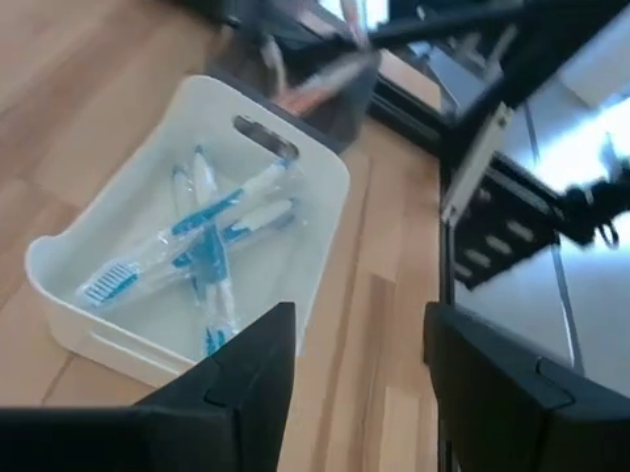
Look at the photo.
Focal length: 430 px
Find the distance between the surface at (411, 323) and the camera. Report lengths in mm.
393 millimeters
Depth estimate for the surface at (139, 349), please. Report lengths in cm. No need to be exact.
21 centimeters
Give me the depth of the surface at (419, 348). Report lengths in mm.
382 millimeters
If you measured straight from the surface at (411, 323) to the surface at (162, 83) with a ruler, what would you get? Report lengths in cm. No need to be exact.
32 centimeters
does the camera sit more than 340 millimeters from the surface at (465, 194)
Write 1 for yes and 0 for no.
1
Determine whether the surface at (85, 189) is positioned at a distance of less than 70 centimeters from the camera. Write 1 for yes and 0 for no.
1
